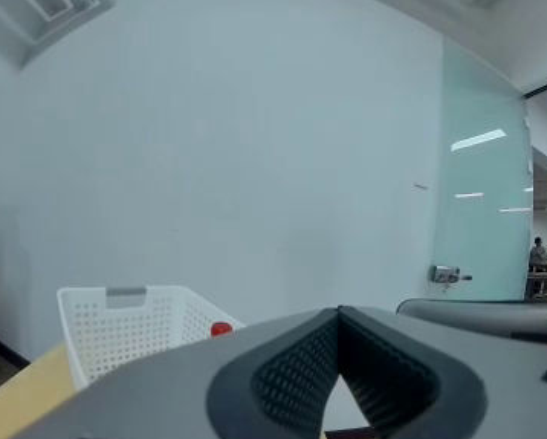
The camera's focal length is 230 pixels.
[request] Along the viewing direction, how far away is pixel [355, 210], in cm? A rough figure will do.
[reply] The camera is 98 centimeters from pixel [355, 210].
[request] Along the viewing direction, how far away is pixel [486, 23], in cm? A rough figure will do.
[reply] The camera is 117 centimeters from pixel [486, 23].
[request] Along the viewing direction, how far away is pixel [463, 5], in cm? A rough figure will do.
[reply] The camera is 115 centimeters from pixel [463, 5].
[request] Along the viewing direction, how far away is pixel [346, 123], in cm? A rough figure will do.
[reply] The camera is 97 centimeters from pixel [346, 123].
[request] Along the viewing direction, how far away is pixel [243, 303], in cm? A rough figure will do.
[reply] The camera is 96 centimeters from pixel [243, 303].
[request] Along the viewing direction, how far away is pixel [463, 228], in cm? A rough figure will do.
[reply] The camera is 94 centimeters from pixel [463, 228].
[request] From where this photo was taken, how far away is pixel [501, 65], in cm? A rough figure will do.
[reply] It's 109 centimeters away.
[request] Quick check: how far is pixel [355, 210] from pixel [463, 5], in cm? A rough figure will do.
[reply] Somewhere around 243 centimeters.
